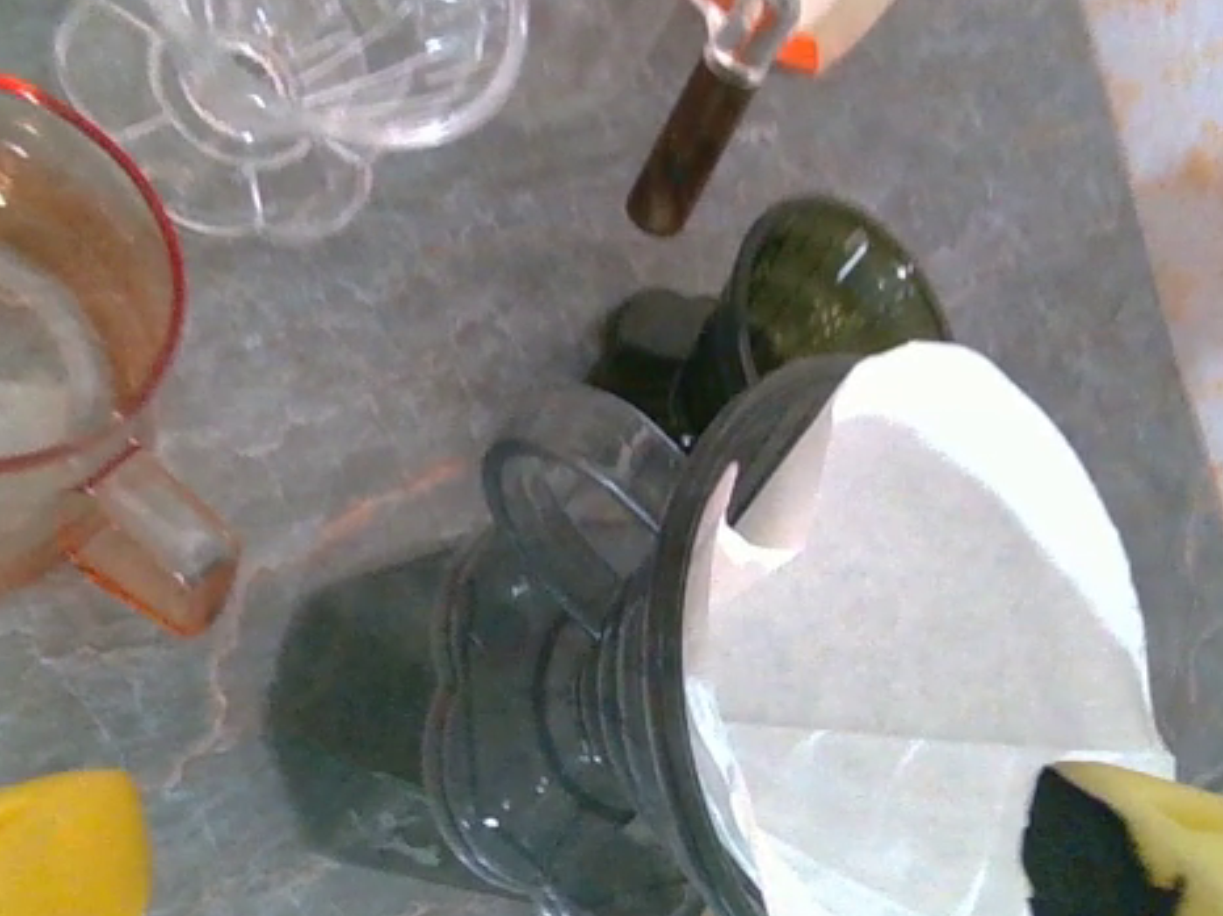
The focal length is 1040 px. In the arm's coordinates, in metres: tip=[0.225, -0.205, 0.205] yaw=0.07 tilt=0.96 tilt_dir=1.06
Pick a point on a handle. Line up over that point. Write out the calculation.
Handle: at (158, 552)
Going straight down, the gripper lands at: (86, 789)
Error right in the image ≈ -0.008 m (measured parallel to the ground, though from here the point appears right of the landing spot)
Error up in the image ≈ 0.045 m
Image right, in the arm's axes = (cos(yaw), sin(yaw)) = (cos(0.07), sin(0.07)) = (0.998, 0.070)
Image up, in the arm's axes = (-sin(yaw), cos(yaw)) = (-0.070, 0.998)
Move = error right · image right + error up · image up = -0.008 · (0.998, 0.070) + 0.045 · (-0.070, 0.998) = (-0.011, 0.044) m
Target = tip + move = (0.225, -0.205) + (-0.011, 0.044) = (0.214, -0.161) m
Length of the move = √((-0.011)² + 0.044²) = 0.045 m
Already lined up (within 0.02 m)? 0.045 ≥ 0.02, so no
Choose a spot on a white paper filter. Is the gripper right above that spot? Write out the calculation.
White paper filter: at (912, 631)
Going straight down, the gripper lands at: (86, 789)
Error right in the image ≈ 0.099 m
Error up in the image ≈ 0.027 m
Image right, in the arm's axes = (cos(yaw), sin(yaw)) = (cos(0.07), sin(0.07)) = (0.998, 0.070)
Image up, in the arm's axes = (-sin(yaw), cos(yaw)) = (-0.070, 0.998)
Move = error right · image right + error up · image up = 0.099 · (0.998, 0.070) + 0.027 · (-0.070, 0.998) = (0.097, 0.034) m
Target = tip + move = (0.225, -0.205) + (0.097, 0.034) = (0.322, -0.171) m
Length of the move = √(0.097² + 0.034²) = 0.103 m
Lined up (within 0.02 m)? 0.103 ≥ 0.02, so no
